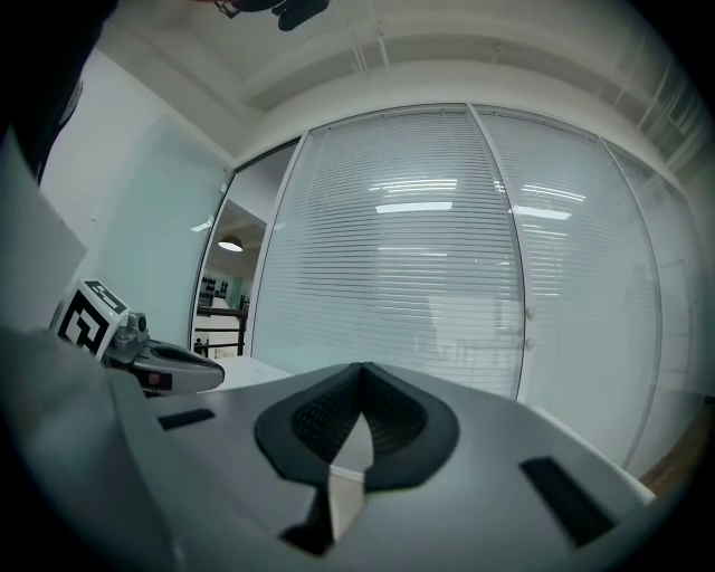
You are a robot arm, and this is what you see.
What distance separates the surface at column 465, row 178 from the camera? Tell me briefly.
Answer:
21.9 inches from the camera.
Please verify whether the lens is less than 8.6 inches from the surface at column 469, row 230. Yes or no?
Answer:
No
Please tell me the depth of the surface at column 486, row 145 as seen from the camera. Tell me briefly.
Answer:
21.4 inches from the camera.
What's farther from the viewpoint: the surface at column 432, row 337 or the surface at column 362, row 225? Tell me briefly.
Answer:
the surface at column 362, row 225
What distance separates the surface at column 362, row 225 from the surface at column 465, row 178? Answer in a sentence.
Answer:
It's about 18.6 inches.
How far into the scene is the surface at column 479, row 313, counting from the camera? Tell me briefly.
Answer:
18.1 inches from the camera.
